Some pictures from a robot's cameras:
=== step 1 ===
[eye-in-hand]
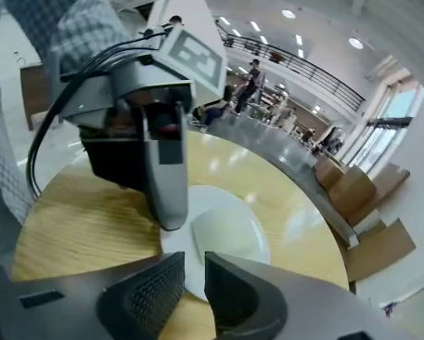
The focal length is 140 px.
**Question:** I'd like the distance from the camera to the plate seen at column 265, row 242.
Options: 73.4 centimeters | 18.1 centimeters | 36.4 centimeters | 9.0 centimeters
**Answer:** 18.1 centimeters

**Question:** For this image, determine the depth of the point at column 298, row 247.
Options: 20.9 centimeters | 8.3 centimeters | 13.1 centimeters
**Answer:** 20.9 centimeters

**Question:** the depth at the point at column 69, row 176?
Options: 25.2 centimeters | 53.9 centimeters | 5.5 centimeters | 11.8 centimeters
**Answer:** 11.8 centimeters

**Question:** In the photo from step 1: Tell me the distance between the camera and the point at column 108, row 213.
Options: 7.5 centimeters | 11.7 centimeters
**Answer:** 11.7 centimeters

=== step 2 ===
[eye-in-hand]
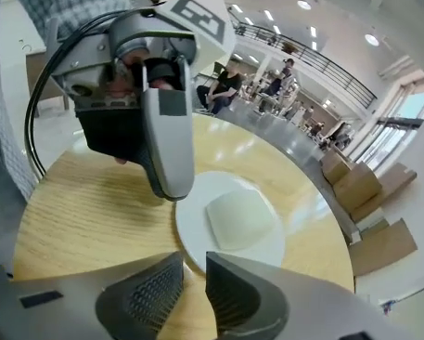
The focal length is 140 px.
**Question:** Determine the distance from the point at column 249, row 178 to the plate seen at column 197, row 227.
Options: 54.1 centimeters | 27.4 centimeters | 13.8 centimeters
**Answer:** 13.8 centimeters

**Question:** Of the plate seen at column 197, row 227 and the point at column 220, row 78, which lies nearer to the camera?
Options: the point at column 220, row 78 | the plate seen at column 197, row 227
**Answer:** the plate seen at column 197, row 227

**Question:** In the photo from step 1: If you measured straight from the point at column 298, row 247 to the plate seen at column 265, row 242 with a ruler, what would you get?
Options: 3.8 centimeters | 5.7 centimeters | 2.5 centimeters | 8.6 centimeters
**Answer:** 8.6 centimeters

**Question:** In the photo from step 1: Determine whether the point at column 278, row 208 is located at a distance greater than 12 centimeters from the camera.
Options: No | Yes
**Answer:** Yes

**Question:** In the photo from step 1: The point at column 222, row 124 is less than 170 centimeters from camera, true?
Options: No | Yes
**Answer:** No

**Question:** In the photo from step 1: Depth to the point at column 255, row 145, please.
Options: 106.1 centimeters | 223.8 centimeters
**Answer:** 223.8 centimeters

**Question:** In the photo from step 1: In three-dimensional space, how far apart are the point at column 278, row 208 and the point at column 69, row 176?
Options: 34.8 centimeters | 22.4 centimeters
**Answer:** 34.8 centimeters

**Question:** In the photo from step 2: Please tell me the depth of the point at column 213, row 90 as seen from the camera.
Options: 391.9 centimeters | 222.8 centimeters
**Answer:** 222.8 centimeters

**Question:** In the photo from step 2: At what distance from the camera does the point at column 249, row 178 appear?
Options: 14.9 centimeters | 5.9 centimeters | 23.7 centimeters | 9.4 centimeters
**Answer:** 23.7 centimeters

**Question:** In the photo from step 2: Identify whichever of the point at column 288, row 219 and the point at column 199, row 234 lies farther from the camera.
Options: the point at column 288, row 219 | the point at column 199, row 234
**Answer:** the point at column 288, row 219

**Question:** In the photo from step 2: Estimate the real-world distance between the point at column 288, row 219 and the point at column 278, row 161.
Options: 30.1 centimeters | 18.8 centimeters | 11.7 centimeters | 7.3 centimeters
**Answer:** 18.8 centimeters

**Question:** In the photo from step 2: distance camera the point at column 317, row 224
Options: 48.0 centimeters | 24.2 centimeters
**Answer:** 24.2 centimeters

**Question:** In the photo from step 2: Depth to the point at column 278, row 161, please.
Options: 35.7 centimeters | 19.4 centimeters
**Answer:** 35.7 centimeters

